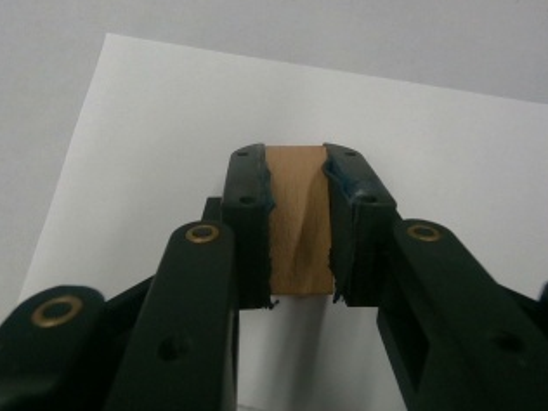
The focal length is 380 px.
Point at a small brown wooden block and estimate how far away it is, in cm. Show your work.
Location: (300, 214)
Opposite edges: (296, 147), (302, 294)
Span in pixels = sqrt((302 - 296)**2 + (294 - 147)**2) = 147 px
Real span ~ 4.0 cm
Depth = focal length * real span / span in pixels = 380 * 4.0 / 147 = 10.3 cm
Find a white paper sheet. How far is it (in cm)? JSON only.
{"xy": [467, 151], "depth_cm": 11.4}
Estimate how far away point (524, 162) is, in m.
0.113
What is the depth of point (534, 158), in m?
0.113
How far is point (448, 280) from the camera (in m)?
0.065
